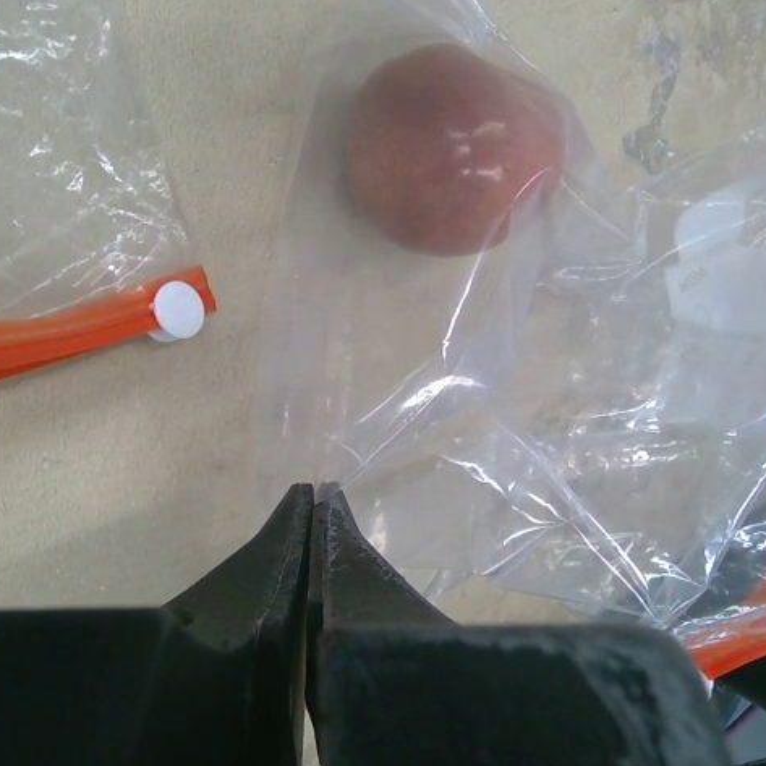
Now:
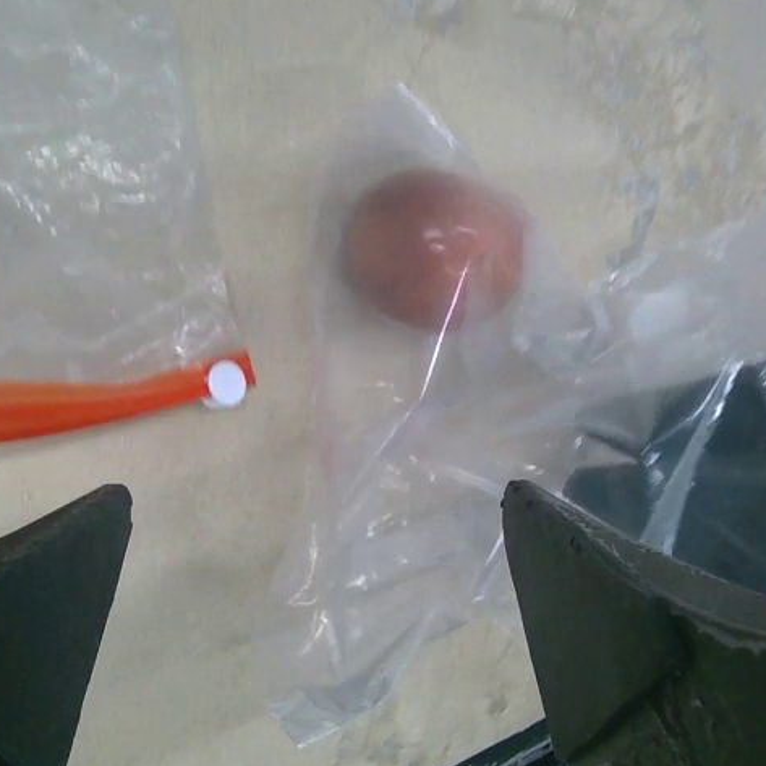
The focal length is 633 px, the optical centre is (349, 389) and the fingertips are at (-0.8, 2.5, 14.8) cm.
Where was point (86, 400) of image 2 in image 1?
out of view
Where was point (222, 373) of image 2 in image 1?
[172, 297]
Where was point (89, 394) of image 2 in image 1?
out of view
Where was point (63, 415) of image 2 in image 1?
out of view
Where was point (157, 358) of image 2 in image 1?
[84, 282]
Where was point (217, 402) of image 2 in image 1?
[169, 334]
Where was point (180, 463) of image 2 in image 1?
[128, 413]
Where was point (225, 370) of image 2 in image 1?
[176, 292]
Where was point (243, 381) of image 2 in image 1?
[200, 305]
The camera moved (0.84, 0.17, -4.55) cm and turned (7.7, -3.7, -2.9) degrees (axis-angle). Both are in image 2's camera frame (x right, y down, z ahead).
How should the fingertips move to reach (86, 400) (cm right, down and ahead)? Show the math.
Same point in image 1: out of view, so can't triangulate
Depth ≈ 18.8 cm
Right of the camera = (x - centre x) * depth / focal length = (86 - 349) * 18.8 / 633 = -7.8 cm
Down from the camera = (y - centre y) * depth / focal length = (400 - 389) * 18.8 / 633 = 0.3 cm
Offset = (right, down, depth) - fingertips = (-7.8, 0.3, 18.8) - (-0.8, 2.5, 14.8) = (-7.0, -2.2, 4.0) cm
Between the fingers? no
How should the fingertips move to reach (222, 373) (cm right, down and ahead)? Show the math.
Same point in image 1: (172, 297)
Lens distortion: small
Without the rotation = (172, 297) rotated by (-7.7, 3.7, 2.9) degrees = (220, 376)
Parallax in y = 376 - 373 = 3 px, too small to triangulate
Depth ≈ 21.9 cm
Right of the camera = (x - centre x) * depth / focal length = (222 - 349) * 21.9 / 633 = -4.4 cm
Down from the camera = (y - centre y) * depth / focal length = (373 - 389) * 21.9 / 633 = -0.6 cm
Offset = (right, down, depth) - fingertips = (-4.4, -0.6, 21.9) - (-0.8, 2.5, 14.8) = (-3.6, -3.1, 7.1) cm
Between the fingers? no
